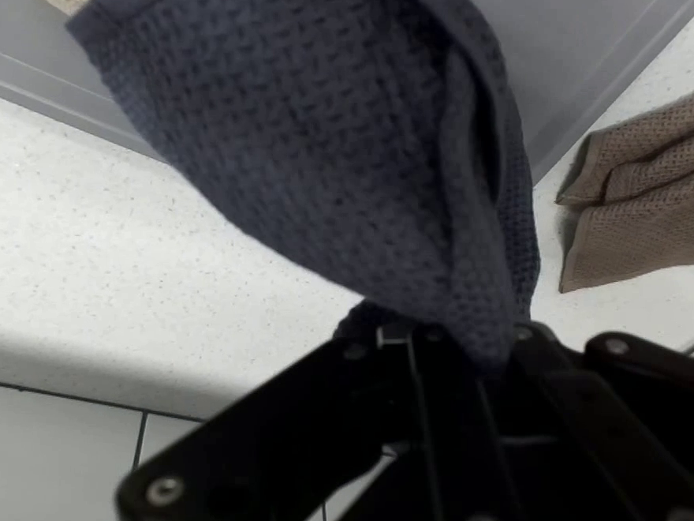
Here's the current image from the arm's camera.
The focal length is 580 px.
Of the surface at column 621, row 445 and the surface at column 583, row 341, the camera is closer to the surface at column 621, row 445.
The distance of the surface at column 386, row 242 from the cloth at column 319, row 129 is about 3.0cm.
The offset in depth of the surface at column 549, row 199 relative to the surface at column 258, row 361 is -10.3cm.
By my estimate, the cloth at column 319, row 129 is 12.9cm from the camera.
